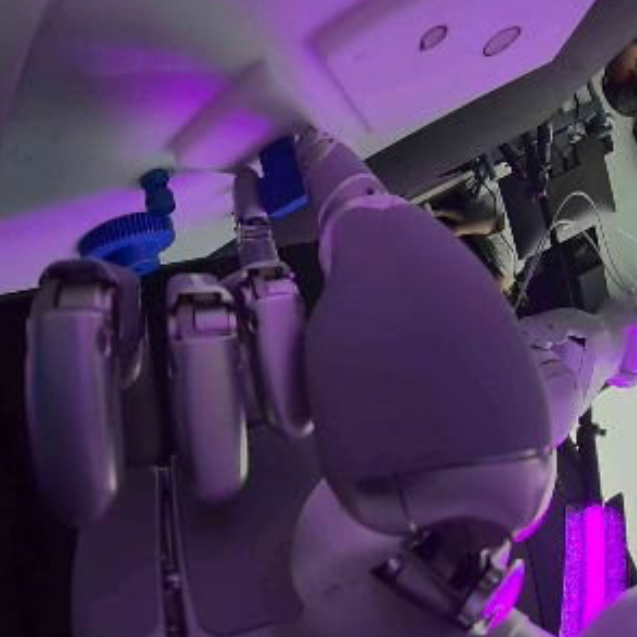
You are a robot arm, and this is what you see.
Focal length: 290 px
* **camera depth of pixel 323,100 (centimetres):** 11.2
* **camera-to-pixel 274,68 distance (centimetres):** 8.1
* **estimated 3D distance, pixel 315,63 to pixel 258,35 (centimetres):** 2.8
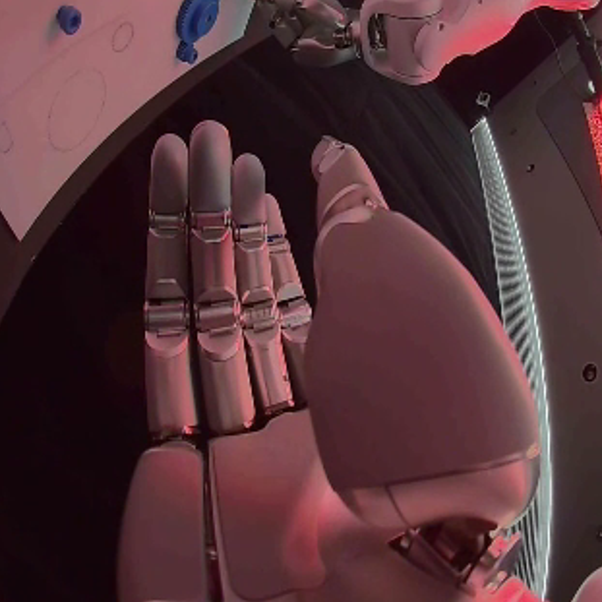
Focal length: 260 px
* **camera depth of pixel 492,119 (centimetres):** 199.5
* **camera-to-pixel 556,153 distance (centimetres):** 115.5
* **estimated 3D distance, pixel 568,326 to pixel 492,119 (centimetres):** 214.4
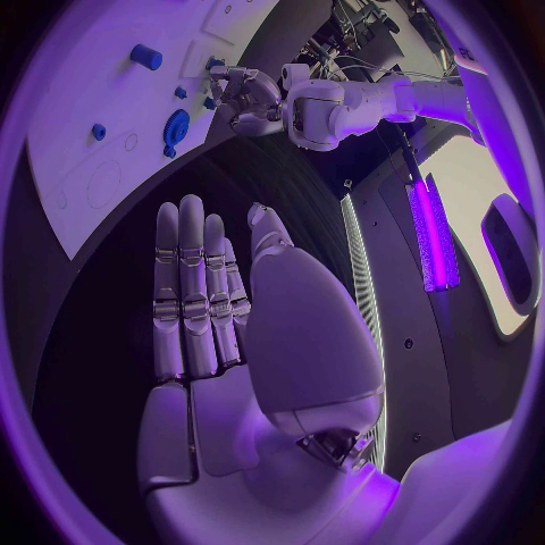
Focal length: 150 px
* **camera depth of pixel 361,261 (centimetres):** 172.3
* **camera-to-pixel 374,292 distance (centimetres):** 139.2
* **estimated 3D distance, pixel 379,319 to pixel 324,174 (centimetres):** 217.9
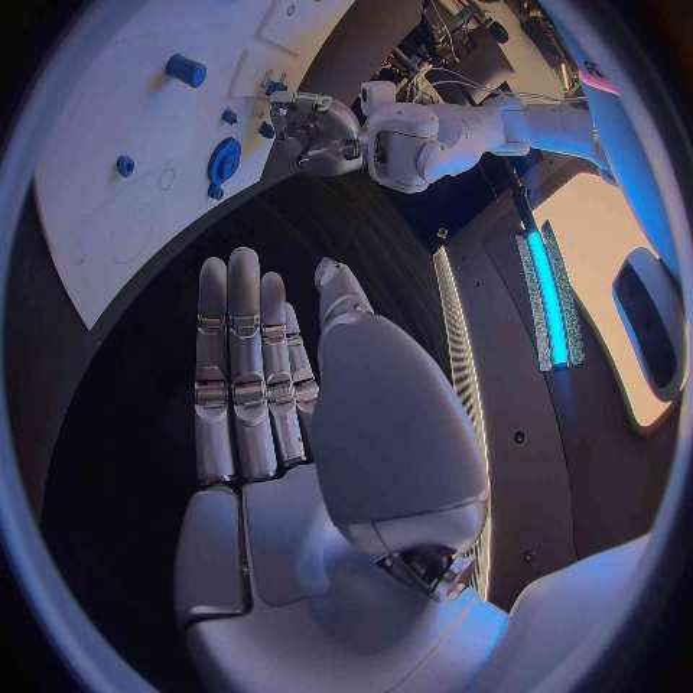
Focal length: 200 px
* **camera depth of pixel 494,283 (centimetres):** 155.2
* **camera-to-pixel 227,155 distance (centimetres):** 19.4
* **estimated 3D distance, pixel 491,217 to pixel 475,348 (centimetres):** 166.8
